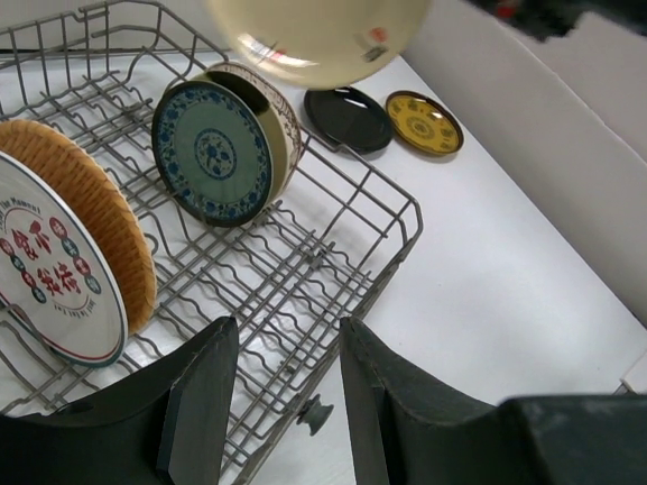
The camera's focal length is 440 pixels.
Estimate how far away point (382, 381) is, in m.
0.087
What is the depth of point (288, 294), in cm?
47.4
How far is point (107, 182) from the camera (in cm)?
27.7
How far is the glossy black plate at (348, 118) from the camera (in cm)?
66.0
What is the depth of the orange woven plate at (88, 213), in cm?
28.9
